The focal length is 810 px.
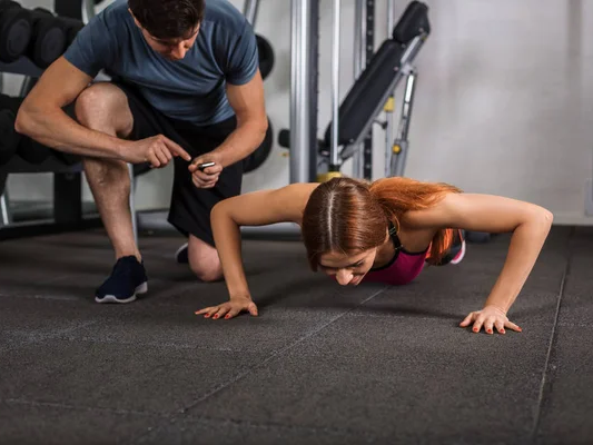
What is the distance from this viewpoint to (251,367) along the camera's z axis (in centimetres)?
135

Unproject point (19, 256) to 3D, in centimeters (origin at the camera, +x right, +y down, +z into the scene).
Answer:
(-101, 12, 298)

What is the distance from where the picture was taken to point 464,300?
6.67ft

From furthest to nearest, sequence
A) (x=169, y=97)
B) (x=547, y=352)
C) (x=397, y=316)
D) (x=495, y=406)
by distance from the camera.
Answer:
(x=169, y=97) → (x=397, y=316) → (x=547, y=352) → (x=495, y=406)

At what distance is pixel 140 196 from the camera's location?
4717 mm

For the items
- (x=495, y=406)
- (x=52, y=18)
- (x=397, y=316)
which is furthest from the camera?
(x=52, y=18)

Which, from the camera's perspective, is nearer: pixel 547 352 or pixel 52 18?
pixel 547 352

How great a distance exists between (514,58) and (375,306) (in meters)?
2.70

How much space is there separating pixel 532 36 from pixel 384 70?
3.51 ft

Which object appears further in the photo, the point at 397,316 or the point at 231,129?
the point at 231,129

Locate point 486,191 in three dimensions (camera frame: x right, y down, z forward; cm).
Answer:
(103, -17, 438)

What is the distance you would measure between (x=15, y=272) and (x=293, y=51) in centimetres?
123

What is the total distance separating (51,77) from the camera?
197 centimetres

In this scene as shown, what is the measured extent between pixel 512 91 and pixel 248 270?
226 cm

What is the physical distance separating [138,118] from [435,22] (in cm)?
260

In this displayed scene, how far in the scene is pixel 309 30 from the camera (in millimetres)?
2961

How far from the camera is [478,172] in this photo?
4361mm

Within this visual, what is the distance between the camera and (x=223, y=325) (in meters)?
1.72

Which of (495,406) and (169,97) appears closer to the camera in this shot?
(495,406)

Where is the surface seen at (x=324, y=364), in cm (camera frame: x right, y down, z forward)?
(5, 24, 137)

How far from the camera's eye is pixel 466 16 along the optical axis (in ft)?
14.1

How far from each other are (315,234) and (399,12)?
10.3 ft

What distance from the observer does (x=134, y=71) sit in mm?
2049
